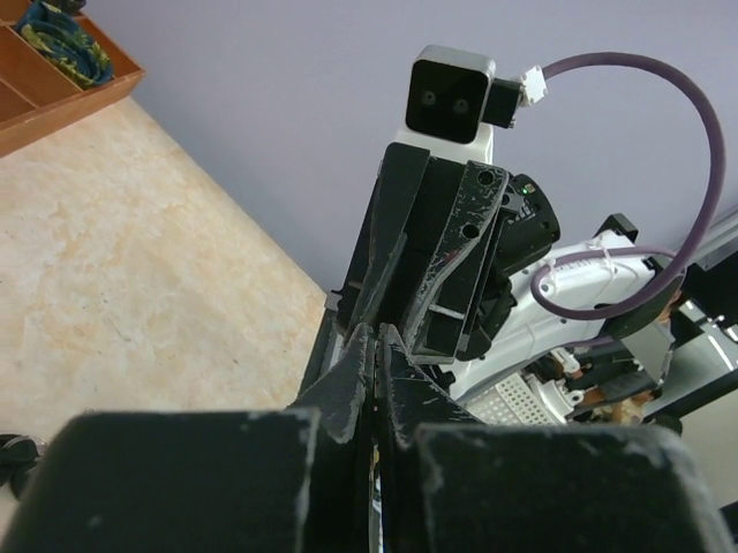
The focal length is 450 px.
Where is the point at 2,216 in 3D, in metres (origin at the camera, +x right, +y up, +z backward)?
(-0.301, 0.050, -0.361)

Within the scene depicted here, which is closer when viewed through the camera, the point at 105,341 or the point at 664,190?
the point at 105,341

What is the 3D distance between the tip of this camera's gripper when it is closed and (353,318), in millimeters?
24

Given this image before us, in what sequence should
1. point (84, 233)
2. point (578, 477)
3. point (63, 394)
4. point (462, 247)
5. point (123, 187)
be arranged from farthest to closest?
point (123, 187)
point (84, 233)
point (63, 394)
point (462, 247)
point (578, 477)

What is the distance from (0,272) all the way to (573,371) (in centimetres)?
140.8

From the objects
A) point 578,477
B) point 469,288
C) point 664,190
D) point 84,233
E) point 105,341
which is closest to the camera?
point 578,477

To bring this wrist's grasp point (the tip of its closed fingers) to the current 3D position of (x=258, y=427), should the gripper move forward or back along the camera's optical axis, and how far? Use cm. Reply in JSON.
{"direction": "back", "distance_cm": 11.6}

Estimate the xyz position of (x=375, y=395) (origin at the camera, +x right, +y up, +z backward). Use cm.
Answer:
(0.0, -2.4, -9.1)

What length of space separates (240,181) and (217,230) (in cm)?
15.4

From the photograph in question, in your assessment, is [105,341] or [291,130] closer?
[105,341]

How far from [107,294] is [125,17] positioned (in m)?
0.480

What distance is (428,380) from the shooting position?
0.315ft

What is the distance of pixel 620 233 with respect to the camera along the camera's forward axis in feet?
1.502

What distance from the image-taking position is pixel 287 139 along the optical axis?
0.704 m

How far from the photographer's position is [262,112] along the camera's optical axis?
689mm

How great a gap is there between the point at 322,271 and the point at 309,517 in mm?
758

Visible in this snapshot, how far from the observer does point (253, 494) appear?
30 millimetres

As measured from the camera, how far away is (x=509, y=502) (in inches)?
1.18

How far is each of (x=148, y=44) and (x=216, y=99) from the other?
0.394ft

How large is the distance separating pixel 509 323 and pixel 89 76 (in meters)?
0.522

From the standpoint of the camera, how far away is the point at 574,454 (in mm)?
32

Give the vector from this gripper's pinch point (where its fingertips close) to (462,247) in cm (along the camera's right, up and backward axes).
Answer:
(3.8, 3.3, -5.0)

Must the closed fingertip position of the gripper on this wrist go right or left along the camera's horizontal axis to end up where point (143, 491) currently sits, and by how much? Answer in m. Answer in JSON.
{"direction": "left", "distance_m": 0.017}

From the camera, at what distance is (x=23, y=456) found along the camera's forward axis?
0.865 ft

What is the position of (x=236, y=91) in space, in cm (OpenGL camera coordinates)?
(-20.9, 28.1, -67.8)

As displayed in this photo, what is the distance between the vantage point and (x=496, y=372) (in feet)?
1.620

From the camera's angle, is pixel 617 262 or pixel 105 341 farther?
pixel 617 262
